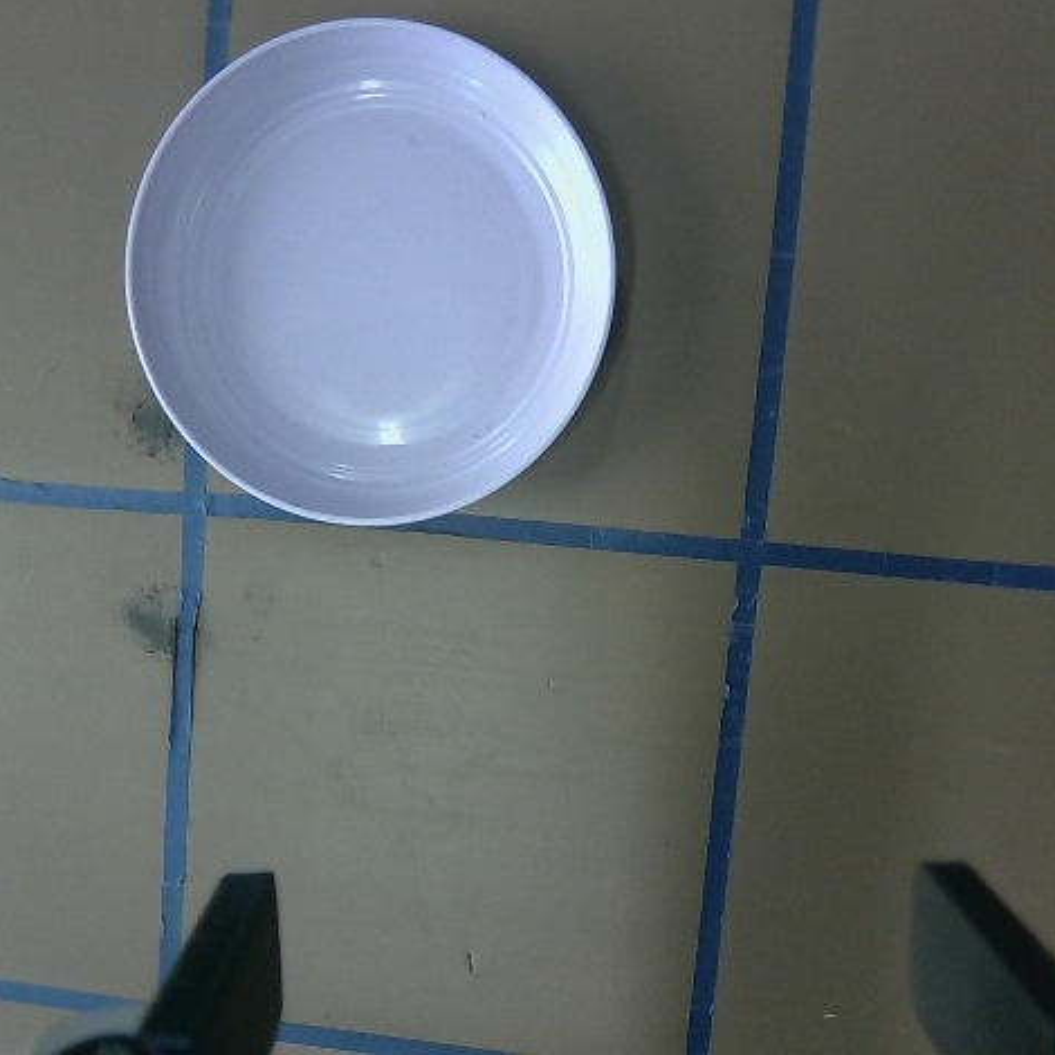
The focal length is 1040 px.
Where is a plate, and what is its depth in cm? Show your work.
Position in the image: (373, 245)
Opposite edges: (126, 271), (613, 271)
Size in the image = 613 - 126 = 487 px
True size ≈ 19.6 cm
Depth = focal length · true size / size in the image = 1040 · 19.6 / 487 = 41.9 cm
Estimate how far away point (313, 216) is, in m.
0.432
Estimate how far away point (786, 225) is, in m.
0.416
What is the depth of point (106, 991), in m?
0.477
